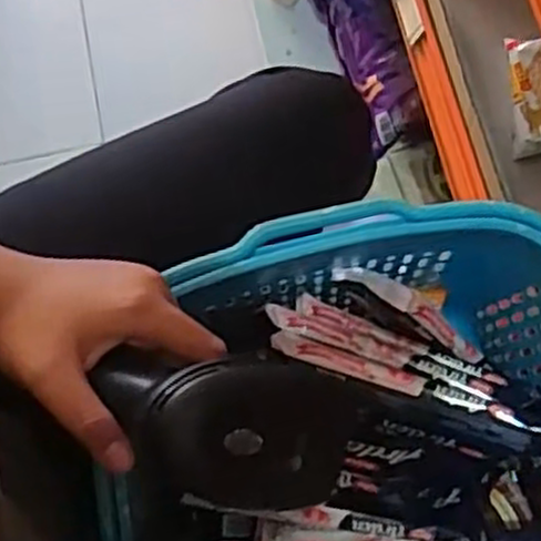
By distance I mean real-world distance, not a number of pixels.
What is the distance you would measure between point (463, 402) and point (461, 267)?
0.100m

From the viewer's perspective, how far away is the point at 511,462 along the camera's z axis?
19.80 inches

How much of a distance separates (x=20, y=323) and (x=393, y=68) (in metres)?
0.608

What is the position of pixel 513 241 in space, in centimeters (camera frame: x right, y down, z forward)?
(13.8, -1.6, 45.2)

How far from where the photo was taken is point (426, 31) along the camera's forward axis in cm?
61.5

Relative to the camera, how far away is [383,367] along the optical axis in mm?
480

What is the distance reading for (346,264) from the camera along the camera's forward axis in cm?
49.4

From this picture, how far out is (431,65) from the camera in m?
0.632

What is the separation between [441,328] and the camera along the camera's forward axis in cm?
48.3

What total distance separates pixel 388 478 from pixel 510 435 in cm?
7.2

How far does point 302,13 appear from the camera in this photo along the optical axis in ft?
3.431

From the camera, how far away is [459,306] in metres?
0.602

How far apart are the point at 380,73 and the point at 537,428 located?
530mm

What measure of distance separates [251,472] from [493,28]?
391 millimetres

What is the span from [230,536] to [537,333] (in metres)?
0.236

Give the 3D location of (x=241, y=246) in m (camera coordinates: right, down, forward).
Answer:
(-0.016, -0.014, 0.457)

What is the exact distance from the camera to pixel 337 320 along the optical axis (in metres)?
0.512

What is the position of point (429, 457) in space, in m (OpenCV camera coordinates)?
(0.097, 0.112, 0.500)
